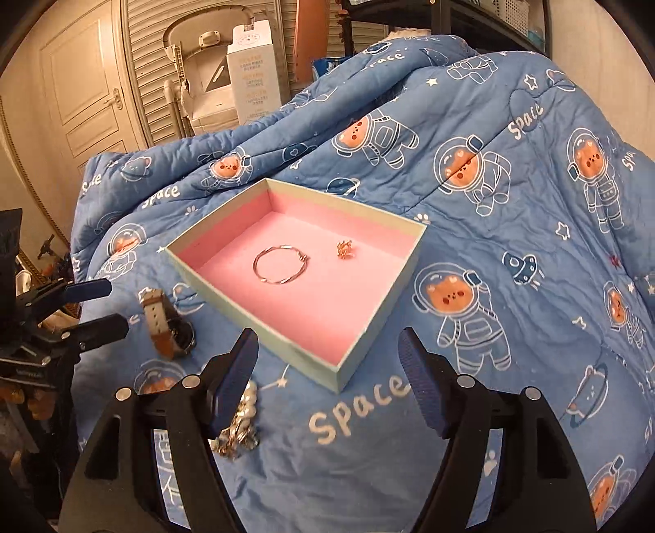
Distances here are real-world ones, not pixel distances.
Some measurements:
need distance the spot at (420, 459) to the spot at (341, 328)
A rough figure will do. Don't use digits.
Twelve centimetres
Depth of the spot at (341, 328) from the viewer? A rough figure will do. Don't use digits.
Twenty centimetres
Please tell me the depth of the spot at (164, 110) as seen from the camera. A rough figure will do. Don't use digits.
Ninety-seven centimetres
